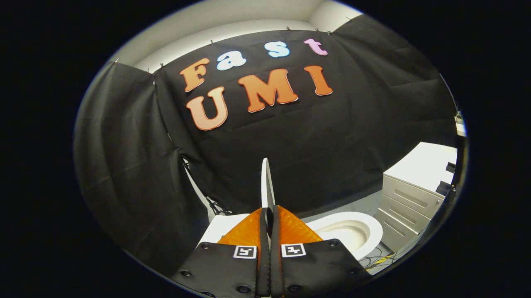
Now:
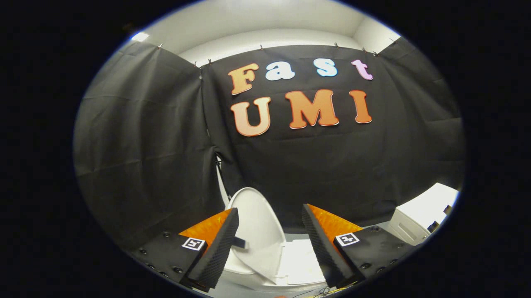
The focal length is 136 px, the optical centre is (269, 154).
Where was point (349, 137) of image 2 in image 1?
[313, 112]
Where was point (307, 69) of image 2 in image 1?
[258, 54]
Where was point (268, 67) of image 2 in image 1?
[218, 58]
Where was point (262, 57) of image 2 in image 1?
[213, 51]
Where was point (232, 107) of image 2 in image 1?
[188, 105]
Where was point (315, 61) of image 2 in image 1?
[266, 45]
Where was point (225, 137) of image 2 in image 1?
[187, 137]
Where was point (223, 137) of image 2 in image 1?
[185, 137]
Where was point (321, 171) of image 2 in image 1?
[292, 151]
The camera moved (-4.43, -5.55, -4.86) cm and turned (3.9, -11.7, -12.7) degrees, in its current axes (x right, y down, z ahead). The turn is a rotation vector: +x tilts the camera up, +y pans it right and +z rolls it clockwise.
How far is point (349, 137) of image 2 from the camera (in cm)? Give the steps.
In image 1: (313, 112)
Lens distortion: too large to triangulate
Depth by eye ≈ 95.7 cm
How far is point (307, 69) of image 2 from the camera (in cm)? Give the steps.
In image 1: (258, 54)
Lens distortion: too large to triangulate
Depth by eye ≈ 95.6 cm
